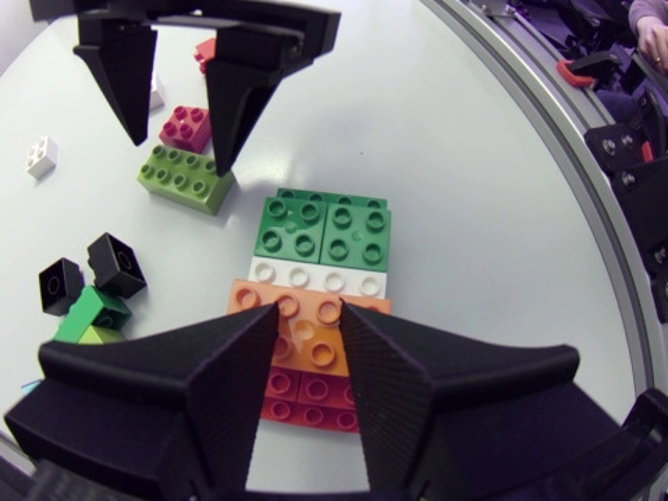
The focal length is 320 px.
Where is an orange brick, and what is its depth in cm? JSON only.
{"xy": [311, 352], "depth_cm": 11.7}
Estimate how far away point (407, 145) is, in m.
0.21
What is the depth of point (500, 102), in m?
0.22
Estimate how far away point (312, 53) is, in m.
0.11
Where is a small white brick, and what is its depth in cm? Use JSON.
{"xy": [288, 273], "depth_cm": 14.8}
